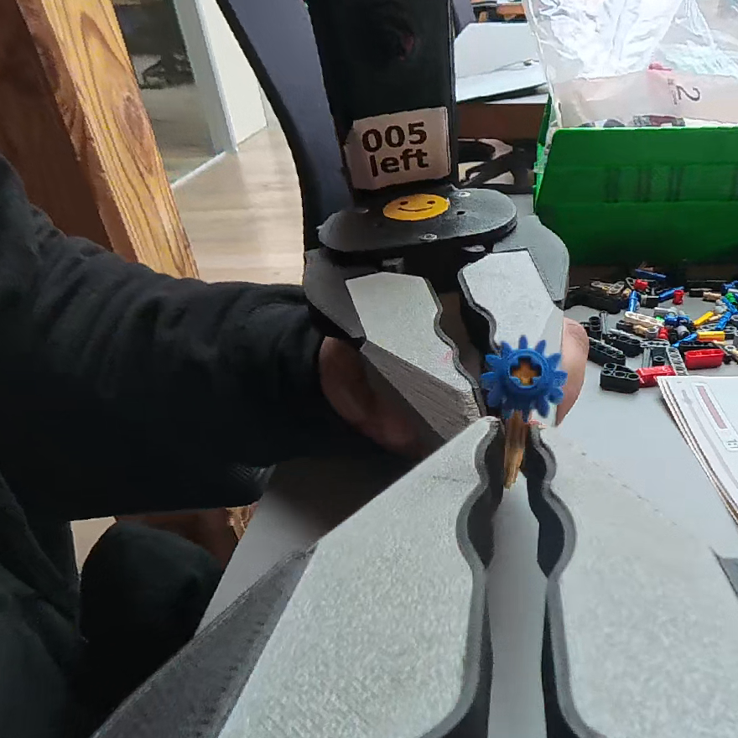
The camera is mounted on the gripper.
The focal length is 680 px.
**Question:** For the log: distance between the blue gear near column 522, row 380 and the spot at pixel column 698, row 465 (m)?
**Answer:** 0.242 m

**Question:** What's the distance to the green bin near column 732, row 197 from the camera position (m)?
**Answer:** 0.486 m

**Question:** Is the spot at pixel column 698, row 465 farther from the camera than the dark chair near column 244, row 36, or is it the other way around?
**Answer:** the dark chair near column 244, row 36

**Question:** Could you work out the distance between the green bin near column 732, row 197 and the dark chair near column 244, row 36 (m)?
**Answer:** 0.888 m

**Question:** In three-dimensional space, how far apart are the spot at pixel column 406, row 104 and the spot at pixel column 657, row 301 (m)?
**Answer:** 0.278 m

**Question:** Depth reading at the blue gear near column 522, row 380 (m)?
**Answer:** 0.110 m

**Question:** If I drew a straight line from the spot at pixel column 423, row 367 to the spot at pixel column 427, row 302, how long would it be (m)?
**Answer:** 0.037 m

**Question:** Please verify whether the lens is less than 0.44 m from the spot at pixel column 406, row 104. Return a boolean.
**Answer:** true

